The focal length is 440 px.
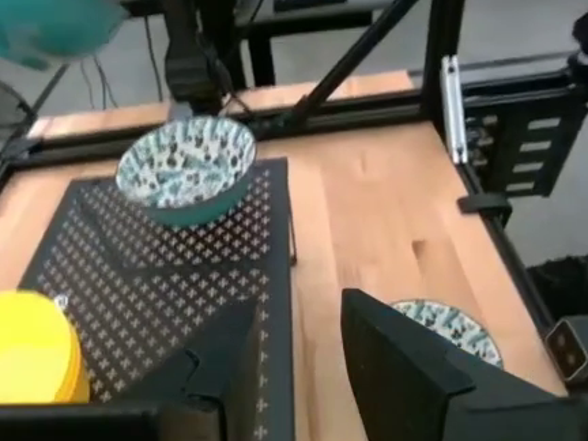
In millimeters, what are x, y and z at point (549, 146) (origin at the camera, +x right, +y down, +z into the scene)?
(431, -126, 787)

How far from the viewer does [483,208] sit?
1.923ft

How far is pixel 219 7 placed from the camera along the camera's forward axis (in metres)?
0.97

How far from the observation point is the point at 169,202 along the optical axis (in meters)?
0.34

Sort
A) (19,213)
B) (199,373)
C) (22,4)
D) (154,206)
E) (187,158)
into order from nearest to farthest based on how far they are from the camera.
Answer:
(199,373) < (22,4) < (154,206) < (187,158) < (19,213)

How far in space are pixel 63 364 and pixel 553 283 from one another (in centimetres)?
54.6

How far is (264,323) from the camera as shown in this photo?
1.017 ft

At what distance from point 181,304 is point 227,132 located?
152mm

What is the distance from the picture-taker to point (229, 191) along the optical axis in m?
0.34

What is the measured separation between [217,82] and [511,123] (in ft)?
1.58

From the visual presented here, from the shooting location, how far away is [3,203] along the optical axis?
0.69 meters

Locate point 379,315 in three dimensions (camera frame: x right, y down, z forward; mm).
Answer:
(17, 19, 90)

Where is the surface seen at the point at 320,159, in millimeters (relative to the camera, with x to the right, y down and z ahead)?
(40, -95, 702)

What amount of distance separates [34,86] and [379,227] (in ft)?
10.99

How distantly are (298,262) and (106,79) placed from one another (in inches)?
111.89

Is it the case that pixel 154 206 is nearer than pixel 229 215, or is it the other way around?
pixel 154 206

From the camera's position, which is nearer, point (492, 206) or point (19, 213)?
point (492, 206)

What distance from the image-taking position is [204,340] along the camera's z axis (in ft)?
0.25

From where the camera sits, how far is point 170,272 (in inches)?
13.78

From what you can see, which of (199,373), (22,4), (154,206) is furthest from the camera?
(154,206)

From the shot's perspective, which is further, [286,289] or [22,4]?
[286,289]

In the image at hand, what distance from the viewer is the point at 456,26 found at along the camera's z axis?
24.68 inches

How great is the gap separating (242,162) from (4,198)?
0.56 meters
